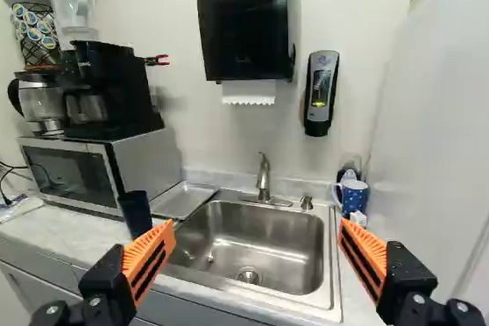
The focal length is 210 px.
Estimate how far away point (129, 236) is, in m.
0.744
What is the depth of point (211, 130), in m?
1.021
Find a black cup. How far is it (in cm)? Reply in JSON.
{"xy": [136, 211], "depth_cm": 64.8}
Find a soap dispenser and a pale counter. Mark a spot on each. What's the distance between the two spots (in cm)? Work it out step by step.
Soap dispenser: at (321, 94), depth ≈ 73.3 cm
Pale counter: at (62, 228), depth ≈ 78.2 cm
Difference in the image plane ≈ 108.8 cm
Depth difference = 78.2 − 73.3 = 4.9 cm
Distance = √(difference in the image plane² + depth difference²) = √(108.8² + 4.9²) = 108.9 cm
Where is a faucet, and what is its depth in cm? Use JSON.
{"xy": [265, 178], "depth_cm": 90.3}
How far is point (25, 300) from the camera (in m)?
0.959
